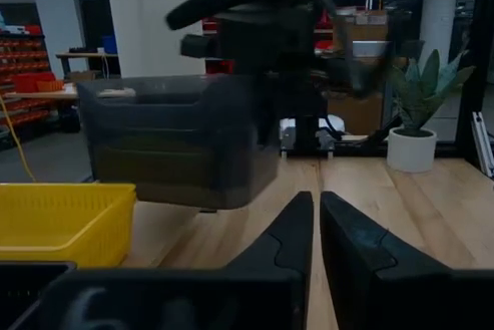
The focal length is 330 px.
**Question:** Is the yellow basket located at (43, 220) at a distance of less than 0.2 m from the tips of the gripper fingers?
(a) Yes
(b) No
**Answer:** (b) No

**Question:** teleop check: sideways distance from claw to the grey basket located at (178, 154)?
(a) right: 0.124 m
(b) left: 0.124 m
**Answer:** (b) left: 0.124 m

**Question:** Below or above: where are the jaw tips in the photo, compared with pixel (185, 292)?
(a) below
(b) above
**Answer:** (b) above

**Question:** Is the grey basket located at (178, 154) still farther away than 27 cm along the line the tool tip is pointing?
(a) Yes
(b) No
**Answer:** (b) No

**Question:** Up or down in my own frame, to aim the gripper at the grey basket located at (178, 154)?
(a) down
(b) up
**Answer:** (a) down

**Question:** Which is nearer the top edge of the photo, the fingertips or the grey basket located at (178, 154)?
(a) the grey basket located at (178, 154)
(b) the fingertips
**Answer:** (a) the grey basket located at (178, 154)

